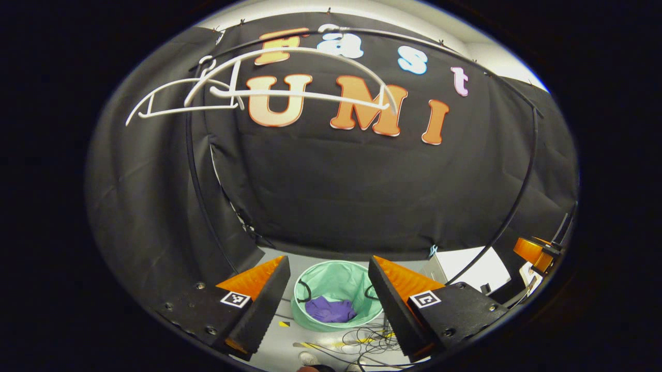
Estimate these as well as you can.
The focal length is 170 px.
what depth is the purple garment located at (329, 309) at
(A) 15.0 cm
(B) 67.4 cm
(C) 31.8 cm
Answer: (B) 67.4 cm
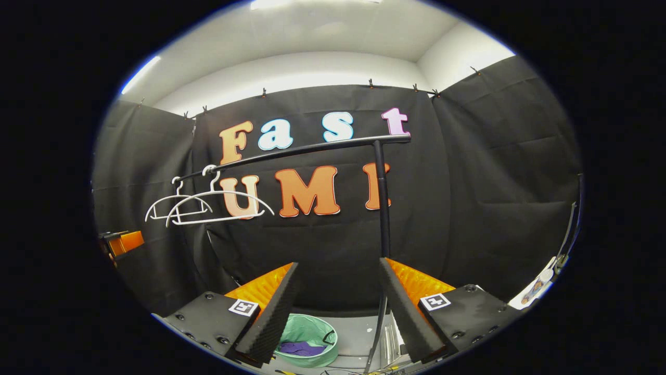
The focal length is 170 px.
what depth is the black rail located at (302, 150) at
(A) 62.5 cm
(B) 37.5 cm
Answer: (B) 37.5 cm
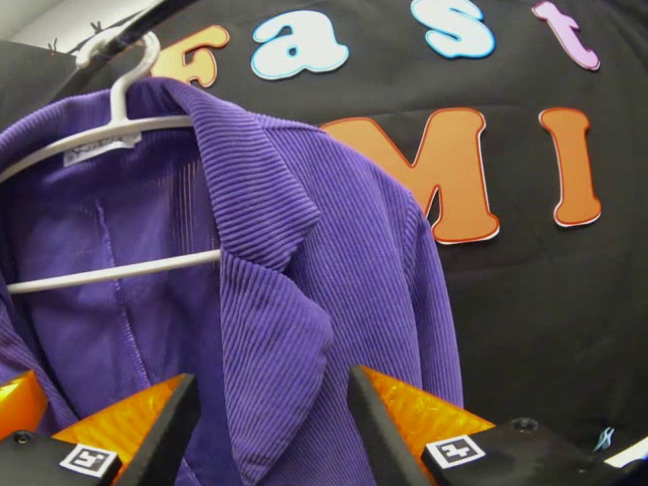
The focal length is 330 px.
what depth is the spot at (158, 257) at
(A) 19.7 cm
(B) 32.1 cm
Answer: (A) 19.7 cm
